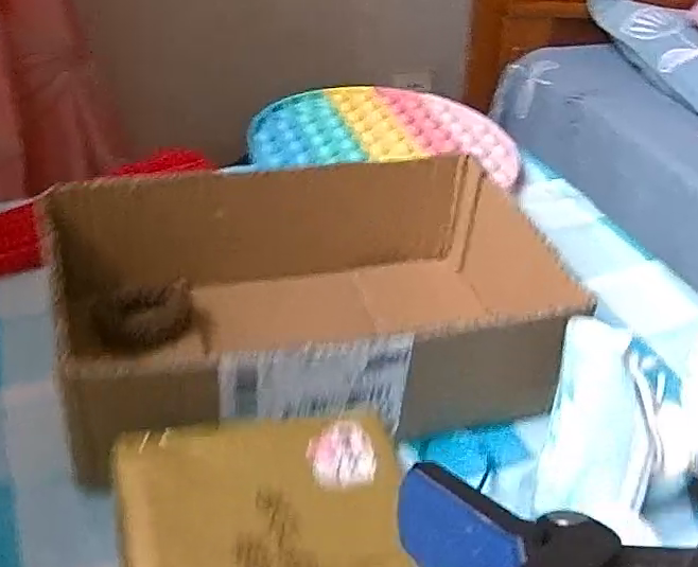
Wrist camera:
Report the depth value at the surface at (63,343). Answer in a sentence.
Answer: In camera coordinates, the surface at (63,343) has a depth of 26.2 cm.
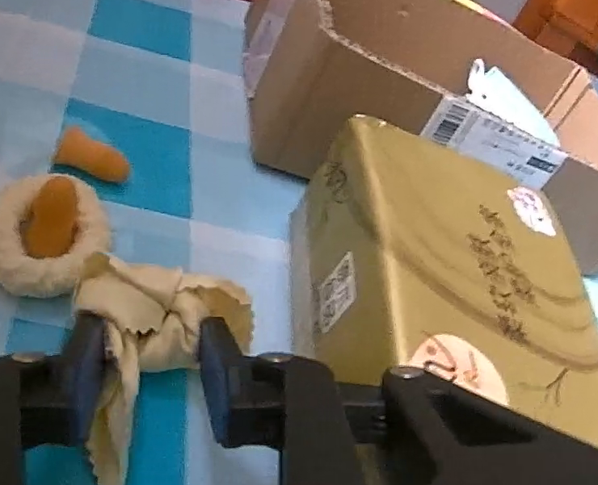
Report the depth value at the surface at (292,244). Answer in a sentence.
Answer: In camera coordinates, the surface at (292,244) has a depth of 23.0 cm.
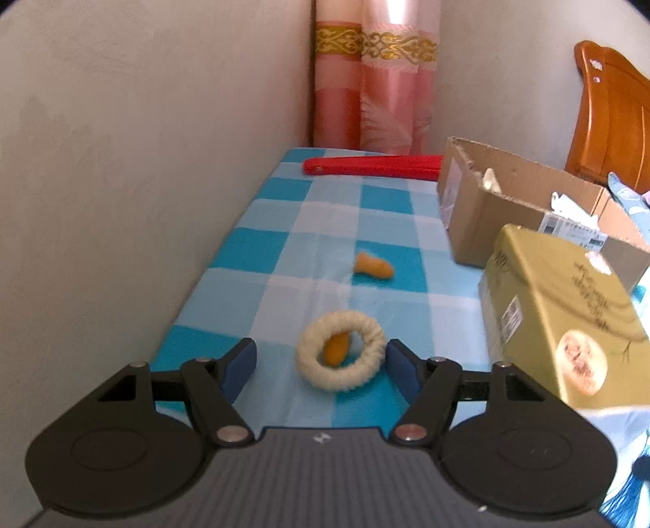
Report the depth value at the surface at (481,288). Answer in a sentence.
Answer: In camera coordinates, the surface at (481,288) has a depth of 19.4 cm.
